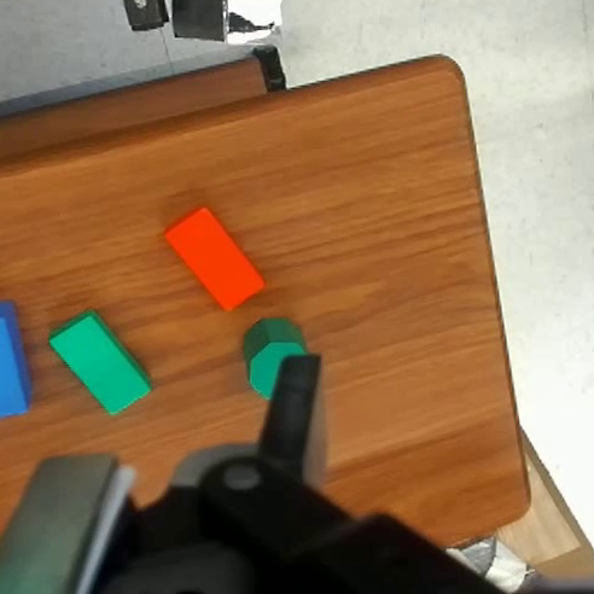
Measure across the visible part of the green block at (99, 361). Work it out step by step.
Real size ≈ 6.0 cm
Edges: (68, 323), (133, 402)
Apparent size = √((133 − 68)² + (402 − 323)²) = 102 px
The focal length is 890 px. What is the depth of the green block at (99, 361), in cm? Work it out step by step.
Distance = focal length × real size ÷ apparent size = 890 × 6.0 ÷ 102 = 52.4 cm
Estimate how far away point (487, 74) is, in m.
1.263
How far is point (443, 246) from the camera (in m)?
0.568
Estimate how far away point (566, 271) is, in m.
1.403
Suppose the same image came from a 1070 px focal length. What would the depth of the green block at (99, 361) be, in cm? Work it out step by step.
Distance = focal length × real size ÷ apparent size = 1070 × 6.0 ÷ 102 = 62.9 cm
